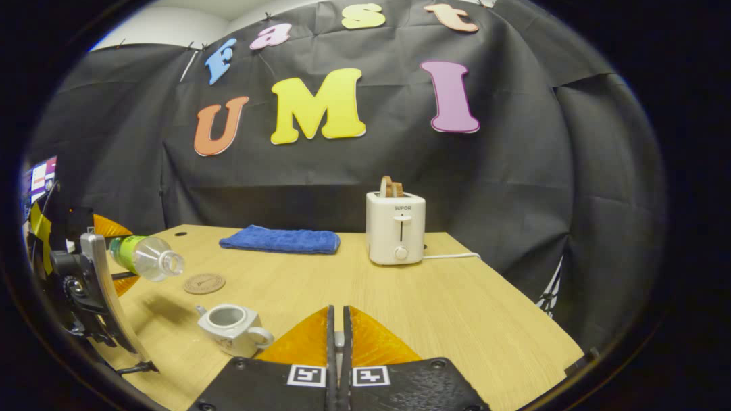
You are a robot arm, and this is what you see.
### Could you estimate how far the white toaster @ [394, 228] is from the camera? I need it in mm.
roughly 456mm

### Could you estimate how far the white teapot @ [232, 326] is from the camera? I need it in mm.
roughly 153mm

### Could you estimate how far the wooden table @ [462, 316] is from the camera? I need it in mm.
roughly 262mm

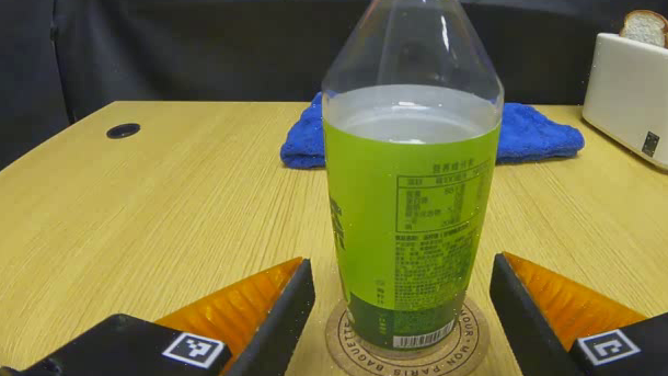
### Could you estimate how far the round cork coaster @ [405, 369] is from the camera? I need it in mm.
roughly 142mm

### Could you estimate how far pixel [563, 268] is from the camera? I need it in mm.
roughly 184mm

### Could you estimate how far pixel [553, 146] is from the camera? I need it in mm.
roughly 299mm

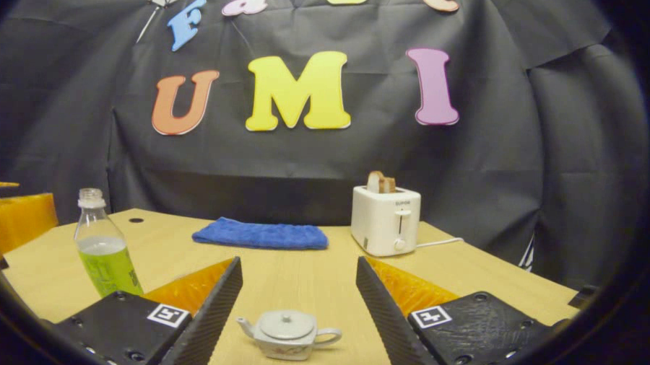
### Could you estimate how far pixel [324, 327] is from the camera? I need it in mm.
roughly 263mm

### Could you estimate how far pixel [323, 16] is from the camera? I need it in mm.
roughly 682mm

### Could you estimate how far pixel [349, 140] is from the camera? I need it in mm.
roughly 704mm

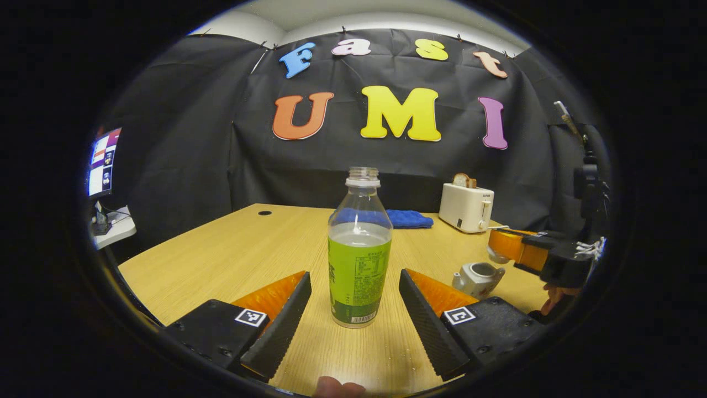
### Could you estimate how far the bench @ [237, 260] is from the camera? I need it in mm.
roughly 263mm

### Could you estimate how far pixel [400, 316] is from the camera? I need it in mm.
roughly 169mm

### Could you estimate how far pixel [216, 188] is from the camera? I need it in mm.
roughly 642mm

